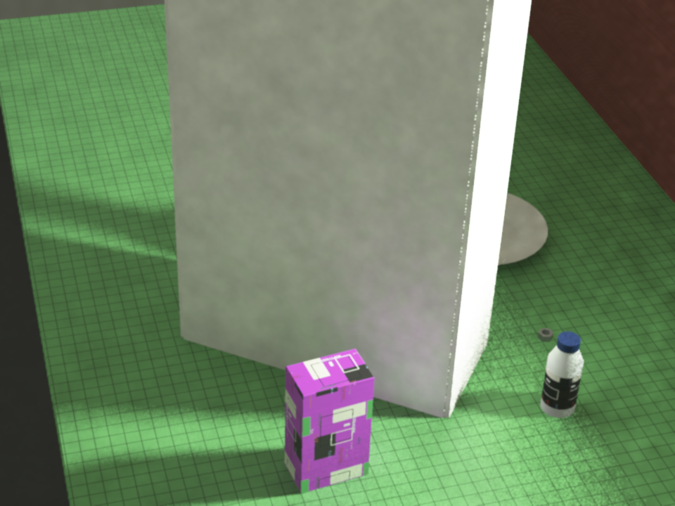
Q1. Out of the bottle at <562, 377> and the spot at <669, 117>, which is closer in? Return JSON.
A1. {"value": "bottle at <562, 377>"}

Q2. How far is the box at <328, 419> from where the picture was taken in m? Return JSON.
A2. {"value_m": 1.64}

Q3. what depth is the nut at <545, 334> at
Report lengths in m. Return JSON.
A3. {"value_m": 1.96}

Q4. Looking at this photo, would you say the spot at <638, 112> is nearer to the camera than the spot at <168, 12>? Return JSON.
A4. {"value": false}

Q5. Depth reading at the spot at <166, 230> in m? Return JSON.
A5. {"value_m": 2.14}

